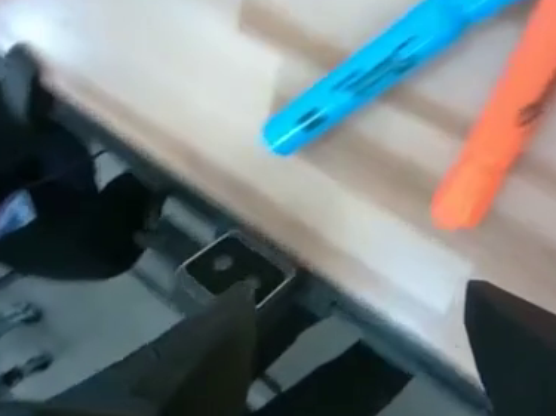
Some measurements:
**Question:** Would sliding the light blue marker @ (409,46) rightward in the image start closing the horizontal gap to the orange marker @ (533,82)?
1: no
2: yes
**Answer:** 2

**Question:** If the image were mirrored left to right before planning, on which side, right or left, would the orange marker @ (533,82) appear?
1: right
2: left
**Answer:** 2

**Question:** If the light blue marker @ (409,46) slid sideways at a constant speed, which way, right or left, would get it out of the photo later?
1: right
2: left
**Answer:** 2

